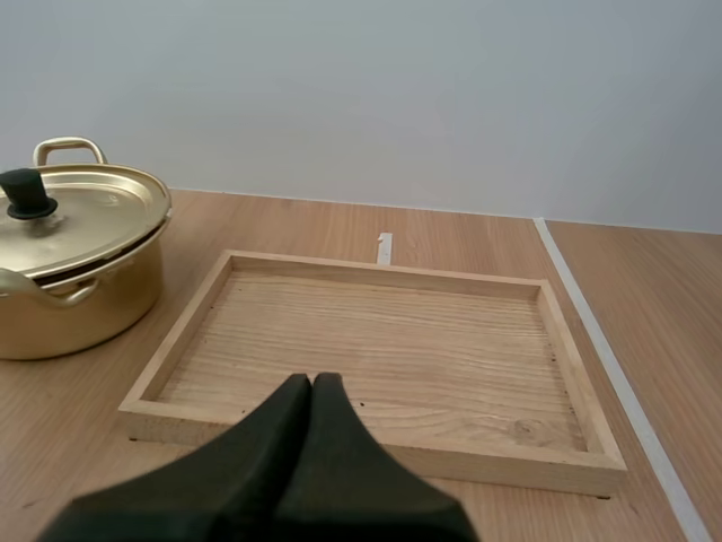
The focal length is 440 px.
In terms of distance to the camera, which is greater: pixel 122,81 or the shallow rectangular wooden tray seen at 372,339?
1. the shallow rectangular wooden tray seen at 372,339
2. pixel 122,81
2. pixel 122,81
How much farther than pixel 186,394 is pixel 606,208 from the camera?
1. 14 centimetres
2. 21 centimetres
2. 21 centimetres
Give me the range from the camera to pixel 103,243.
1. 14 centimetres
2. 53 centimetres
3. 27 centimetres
3. 27 centimetres
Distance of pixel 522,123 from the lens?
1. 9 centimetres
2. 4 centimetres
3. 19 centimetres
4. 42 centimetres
4. 42 centimetres
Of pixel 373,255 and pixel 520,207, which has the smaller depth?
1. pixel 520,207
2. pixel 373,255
2. pixel 373,255
